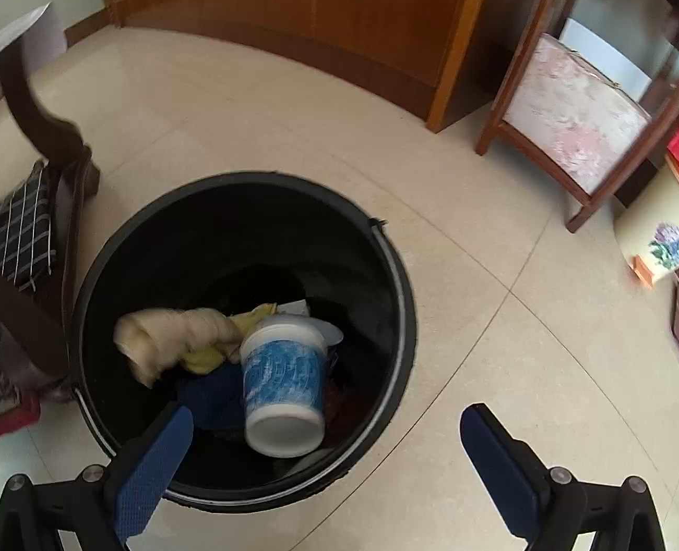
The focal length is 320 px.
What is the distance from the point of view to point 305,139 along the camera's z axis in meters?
0.629

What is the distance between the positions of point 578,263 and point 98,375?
79.5cm

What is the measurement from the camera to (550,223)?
1.946ft

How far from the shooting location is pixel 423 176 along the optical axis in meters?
0.605

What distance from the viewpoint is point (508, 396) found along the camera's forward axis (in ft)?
1.357

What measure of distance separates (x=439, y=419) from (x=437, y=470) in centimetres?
7.2

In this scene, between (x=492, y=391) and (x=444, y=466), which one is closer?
(x=444, y=466)

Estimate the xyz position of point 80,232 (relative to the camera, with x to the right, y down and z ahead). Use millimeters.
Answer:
(-522, -106, 491)

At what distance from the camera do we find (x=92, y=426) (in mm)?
140

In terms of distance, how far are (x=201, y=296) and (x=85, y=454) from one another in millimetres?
333

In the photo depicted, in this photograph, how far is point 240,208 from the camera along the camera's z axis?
0.261 m

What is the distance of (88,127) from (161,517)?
101.8 cm

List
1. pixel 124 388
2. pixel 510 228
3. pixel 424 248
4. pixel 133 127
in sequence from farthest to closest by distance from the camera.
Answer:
pixel 133 127 → pixel 510 228 → pixel 424 248 → pixel 124 388

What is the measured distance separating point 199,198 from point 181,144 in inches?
19.75

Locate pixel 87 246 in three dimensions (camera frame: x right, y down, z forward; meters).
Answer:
(-0.481, -0.073, 0.477)

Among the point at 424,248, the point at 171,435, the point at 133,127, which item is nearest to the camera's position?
the point at 171,435

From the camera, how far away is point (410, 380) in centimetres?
41.7

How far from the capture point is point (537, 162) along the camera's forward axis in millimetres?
562

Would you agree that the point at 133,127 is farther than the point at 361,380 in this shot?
Yes

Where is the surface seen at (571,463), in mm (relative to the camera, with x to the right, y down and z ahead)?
(398, 297, 362)

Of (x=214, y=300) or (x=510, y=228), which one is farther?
(x=510, y=228)

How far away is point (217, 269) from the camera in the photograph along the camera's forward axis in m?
0.317

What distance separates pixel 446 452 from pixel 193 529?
36.4 cm
